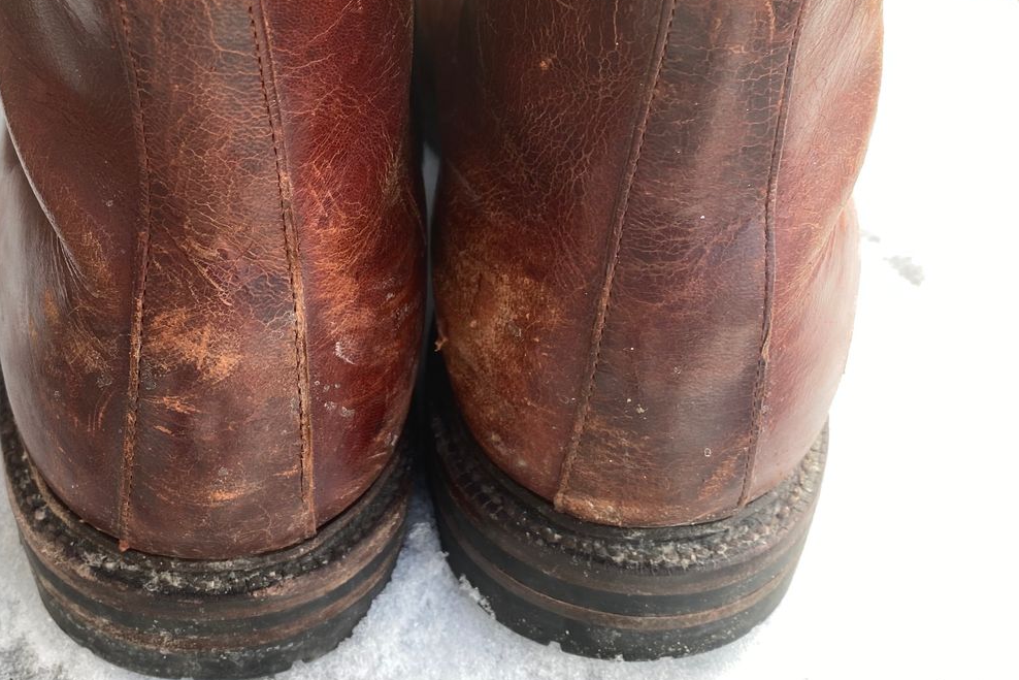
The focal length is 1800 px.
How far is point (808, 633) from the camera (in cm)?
38.9
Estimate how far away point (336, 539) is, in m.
0.368
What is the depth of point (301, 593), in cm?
36.3
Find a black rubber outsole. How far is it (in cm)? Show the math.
Pixel: (207, 589)
Endpoints: (33, 573), (383, 586)
Size in the image = sqrt((383 - 33)^2 + (586 - 573)^2) = 350 px
Actual size: about 7.1 cm
Depth = focal length * actual size / size in the image = 1800 * 7.1 / 350 = 36.5 cm
